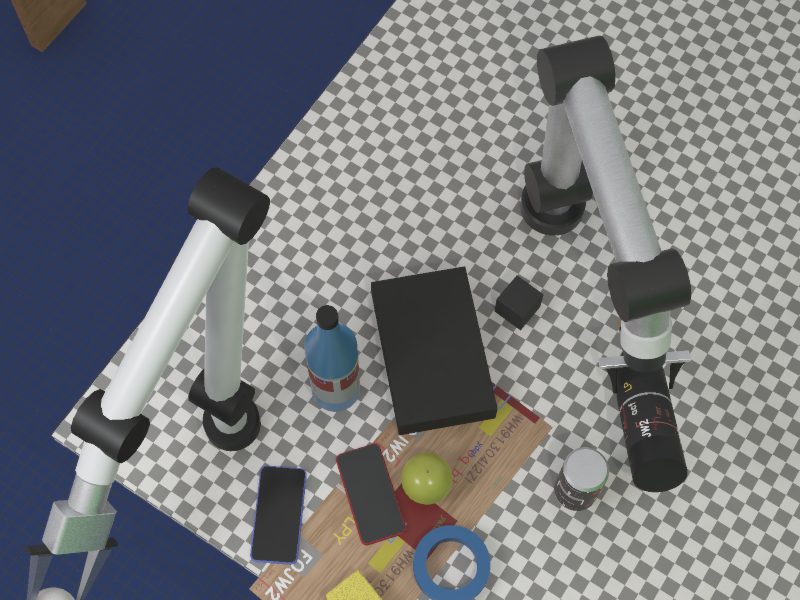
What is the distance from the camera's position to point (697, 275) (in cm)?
210.3

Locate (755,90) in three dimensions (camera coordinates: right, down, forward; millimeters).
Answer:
(616, -363, 2241)

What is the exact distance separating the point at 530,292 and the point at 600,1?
0.612m

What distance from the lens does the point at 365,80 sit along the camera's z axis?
224.5 centimetres

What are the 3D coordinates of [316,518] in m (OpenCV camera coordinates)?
(-0.125, 0.328, 1.941)

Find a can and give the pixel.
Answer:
(581, 479)

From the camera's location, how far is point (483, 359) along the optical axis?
1.991m

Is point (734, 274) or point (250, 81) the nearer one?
point (734, 274)

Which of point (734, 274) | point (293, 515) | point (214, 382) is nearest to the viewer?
point (214, 382)

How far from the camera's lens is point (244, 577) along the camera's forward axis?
278.5 centimetres

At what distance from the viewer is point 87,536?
1642mm

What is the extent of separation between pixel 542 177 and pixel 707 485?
21.10 inches

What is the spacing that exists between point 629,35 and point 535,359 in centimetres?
64.0

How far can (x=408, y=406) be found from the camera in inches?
77.17

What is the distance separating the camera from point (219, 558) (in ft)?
9.188

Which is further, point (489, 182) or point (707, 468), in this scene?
point (489, 182)

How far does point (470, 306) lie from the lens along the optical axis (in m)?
2.025

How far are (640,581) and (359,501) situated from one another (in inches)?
17.01
